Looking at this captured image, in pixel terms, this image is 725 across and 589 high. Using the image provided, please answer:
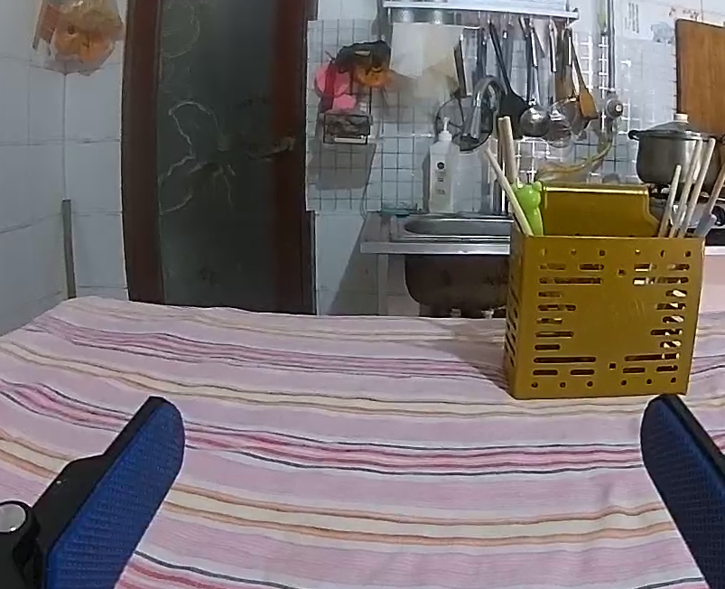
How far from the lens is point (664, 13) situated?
4.939ft

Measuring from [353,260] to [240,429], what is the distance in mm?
1402

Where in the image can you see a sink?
(455, 227)

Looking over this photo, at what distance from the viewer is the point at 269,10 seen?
1.597 metres

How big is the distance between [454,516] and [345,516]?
0.190 feet

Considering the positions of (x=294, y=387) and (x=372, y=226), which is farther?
(x=372, y=226)

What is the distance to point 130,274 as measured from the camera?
183.1 centimetres

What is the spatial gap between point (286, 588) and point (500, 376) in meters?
0.287

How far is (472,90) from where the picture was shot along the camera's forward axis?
1.525 meters

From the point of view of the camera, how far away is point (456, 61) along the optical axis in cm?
151.6

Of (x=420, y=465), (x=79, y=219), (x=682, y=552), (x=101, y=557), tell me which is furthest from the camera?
(x=79, y=219)

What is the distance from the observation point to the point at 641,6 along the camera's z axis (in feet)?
4.941

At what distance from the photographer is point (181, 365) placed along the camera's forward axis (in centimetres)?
46.5

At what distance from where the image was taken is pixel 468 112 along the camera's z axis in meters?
1.542

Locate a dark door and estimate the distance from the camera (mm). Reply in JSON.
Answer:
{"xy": [225, 96], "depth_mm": 1679}

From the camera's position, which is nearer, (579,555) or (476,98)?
(579,555)

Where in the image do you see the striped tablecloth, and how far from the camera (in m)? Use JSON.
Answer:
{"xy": [374, 538], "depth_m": 0.262}

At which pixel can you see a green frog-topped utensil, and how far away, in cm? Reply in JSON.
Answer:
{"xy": [529, 206], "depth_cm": 39.0}

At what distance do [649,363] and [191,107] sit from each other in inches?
65.05

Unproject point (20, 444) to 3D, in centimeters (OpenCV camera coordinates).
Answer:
(-22.6, 10.3, 30.9)

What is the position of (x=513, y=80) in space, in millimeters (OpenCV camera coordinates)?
(443, -631, 1523)

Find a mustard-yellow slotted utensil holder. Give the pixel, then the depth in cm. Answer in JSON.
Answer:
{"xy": [604, 317], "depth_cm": 40.0}
